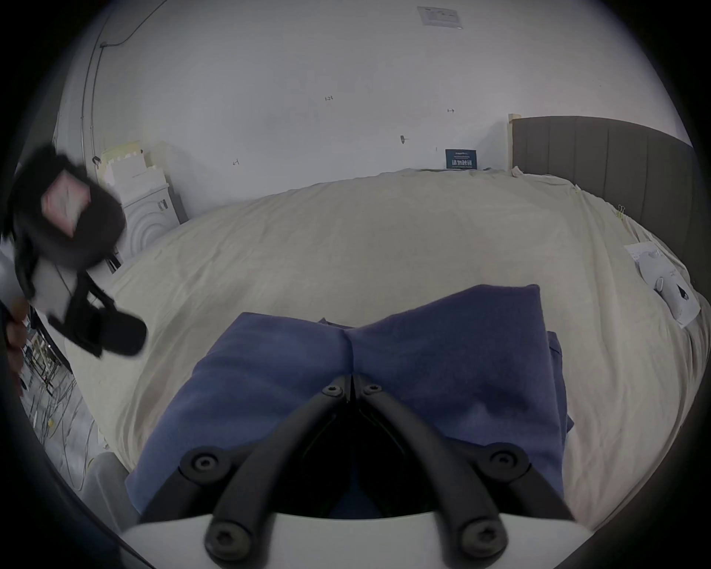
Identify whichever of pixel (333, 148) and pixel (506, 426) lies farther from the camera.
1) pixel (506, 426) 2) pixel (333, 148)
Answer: 2
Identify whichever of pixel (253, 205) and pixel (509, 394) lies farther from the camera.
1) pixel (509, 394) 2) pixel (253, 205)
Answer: 2
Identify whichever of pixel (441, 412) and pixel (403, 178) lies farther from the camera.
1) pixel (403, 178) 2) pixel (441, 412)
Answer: 1
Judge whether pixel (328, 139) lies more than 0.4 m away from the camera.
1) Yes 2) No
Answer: 1
